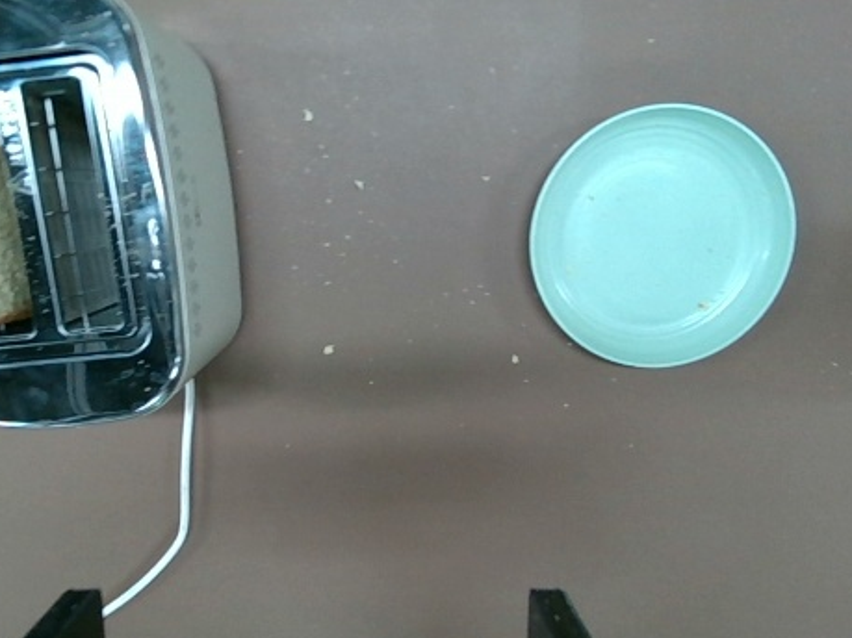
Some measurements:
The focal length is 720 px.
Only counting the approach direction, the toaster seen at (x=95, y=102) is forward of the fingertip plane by 9.1 in.
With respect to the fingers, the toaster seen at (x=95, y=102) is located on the left.
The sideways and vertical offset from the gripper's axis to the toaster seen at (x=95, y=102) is 5.2 in left and 6.5 in up.
